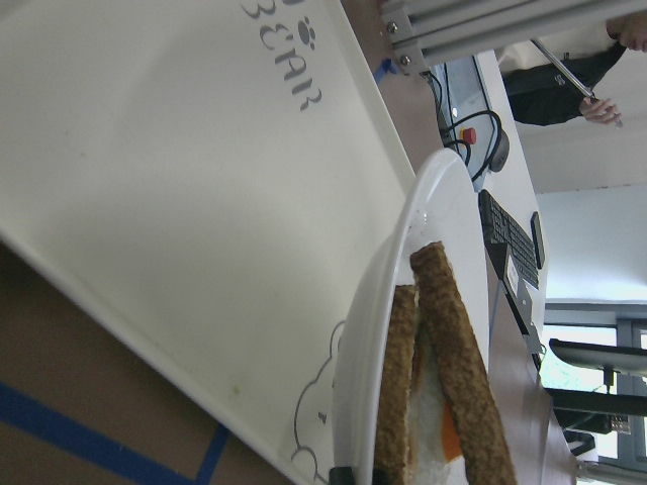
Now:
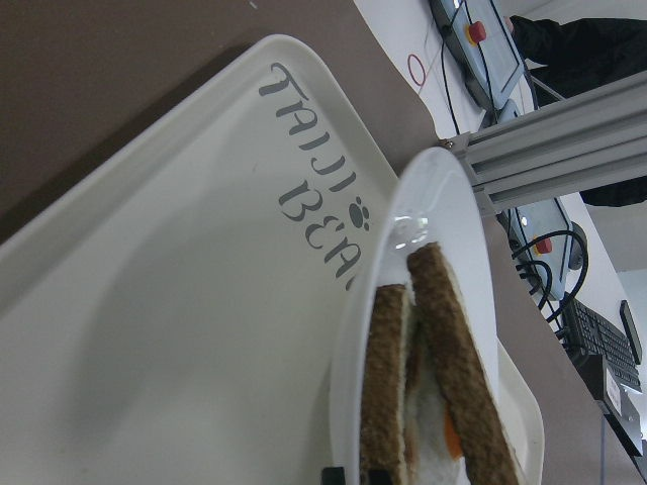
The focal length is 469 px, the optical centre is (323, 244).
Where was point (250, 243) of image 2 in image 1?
[212, 21]
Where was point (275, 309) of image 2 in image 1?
[231, 85]
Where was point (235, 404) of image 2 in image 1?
[197, 147]
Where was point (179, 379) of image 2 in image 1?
[152, 109]
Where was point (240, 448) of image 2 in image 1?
[200, 181]
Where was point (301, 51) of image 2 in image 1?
out of view
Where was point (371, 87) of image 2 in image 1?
out of view
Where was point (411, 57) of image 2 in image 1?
out of view
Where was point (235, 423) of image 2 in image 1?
[196, 162]
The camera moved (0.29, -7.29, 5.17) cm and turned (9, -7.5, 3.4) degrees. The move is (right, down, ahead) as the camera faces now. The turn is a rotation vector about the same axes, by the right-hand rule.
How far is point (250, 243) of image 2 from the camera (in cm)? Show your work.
In image 1: (212, 21)
Lens distortion: small
Corrected for the turn = (212, 21) rotated by (-9, 7.5, -3.4) degrees = (270, 114)
Shift in y = 114 - 243 = -129 px
Pixels from centre = 114 - 244 = -130 px
Depth = (focal length * move down - pixels from centre * move ahead) / shift = (469 * (-7.29) - (-130) * 5.17) / (-129) = (-3419.01 - (-672.1)) / (-129) = -2746.91 / (-129) = 21.3 cm
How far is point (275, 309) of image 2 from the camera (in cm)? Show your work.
In image 1: (231, 85)
Lens distortion: small
Corrected for the turn = (231, 85) rotated by (-9, 7.5, -3.4) degrees = (289, 169)
Shift in y = 169 - 309 = -140 px
Pixels from centre = 169 - 244 = -75 px
Depth = (focal length * move down - pixels from centre * move ahead) / shift = (469 * (-7.29) - (-75) * 5.17) / (-140) = (-3419.01 - (-387.75)) / (-140) = -3031.26 / (-140) = 21.7 cm
